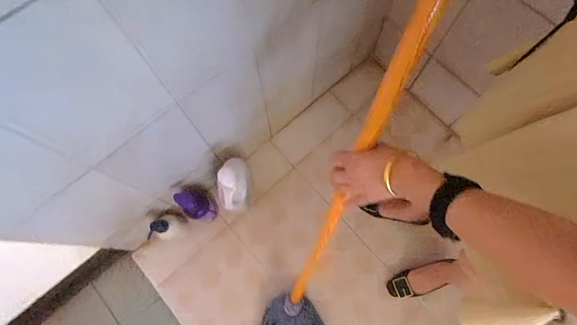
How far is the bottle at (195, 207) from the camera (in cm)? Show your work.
Edges: (183, 189), (209, 220)
Real size ≈ 12.4 cm
Size in pixels = √((209 − 183)² + (220 − 189)²) = 40 px
Focal length ≈ 310 px
Distance = focal length × real size ÷ size in pixels = 310 × 12.4 ÷ 40 = 96.1 cm
